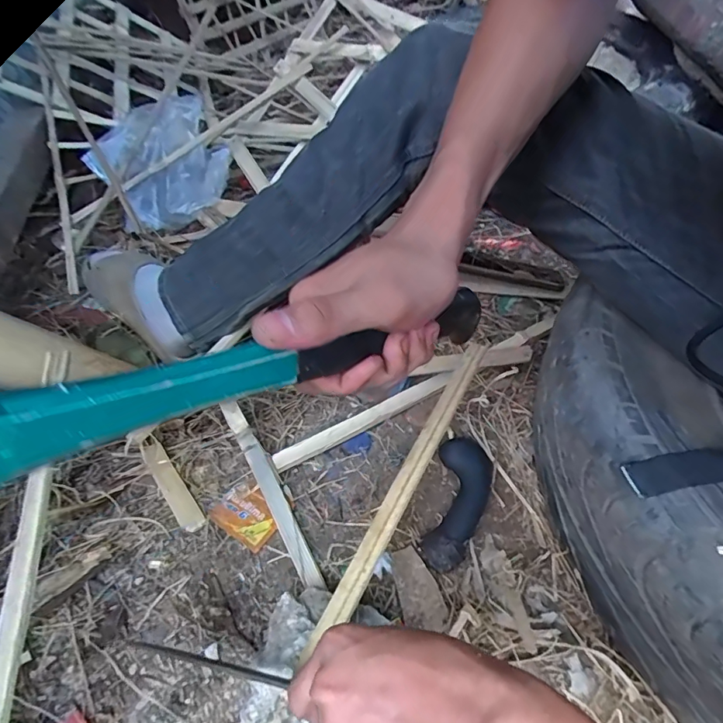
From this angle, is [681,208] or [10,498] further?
[10,498]

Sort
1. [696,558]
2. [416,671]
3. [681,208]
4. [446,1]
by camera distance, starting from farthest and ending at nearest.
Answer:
[446,1]
[681,208]
[696,558]
[416,671]

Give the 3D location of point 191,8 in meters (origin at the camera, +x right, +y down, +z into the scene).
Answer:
(-0.381, -0.789, 1.024)

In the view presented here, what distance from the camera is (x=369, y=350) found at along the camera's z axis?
0.805 ft

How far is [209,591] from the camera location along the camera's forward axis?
416 millimetres

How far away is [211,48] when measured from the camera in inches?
44.44

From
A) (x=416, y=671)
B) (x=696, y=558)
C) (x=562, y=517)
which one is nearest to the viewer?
(x=416, y=671)

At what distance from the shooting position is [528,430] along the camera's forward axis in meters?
0.501

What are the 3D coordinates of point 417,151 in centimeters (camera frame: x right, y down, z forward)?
(4.9, -18.3, 39.9)

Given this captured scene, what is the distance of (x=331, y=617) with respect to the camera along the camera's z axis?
336 millimetres

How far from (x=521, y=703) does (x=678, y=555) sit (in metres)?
0.156

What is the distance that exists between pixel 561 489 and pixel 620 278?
183 millimetres

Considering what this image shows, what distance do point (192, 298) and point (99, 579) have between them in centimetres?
32.0

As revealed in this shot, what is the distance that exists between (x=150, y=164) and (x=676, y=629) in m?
0.885

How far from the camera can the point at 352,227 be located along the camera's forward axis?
0.457 metres

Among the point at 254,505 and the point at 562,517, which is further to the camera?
the point at 254,505

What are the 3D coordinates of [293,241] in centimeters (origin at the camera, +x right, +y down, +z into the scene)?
(-7.4, -13.1, 50.1)

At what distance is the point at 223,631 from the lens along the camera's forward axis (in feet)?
1.285

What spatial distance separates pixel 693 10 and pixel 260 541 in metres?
0.851

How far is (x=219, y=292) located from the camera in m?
0.559

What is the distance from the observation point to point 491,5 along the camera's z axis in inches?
11.60

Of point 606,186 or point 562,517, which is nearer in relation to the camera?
point 606,186

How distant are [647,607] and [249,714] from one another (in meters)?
0.284
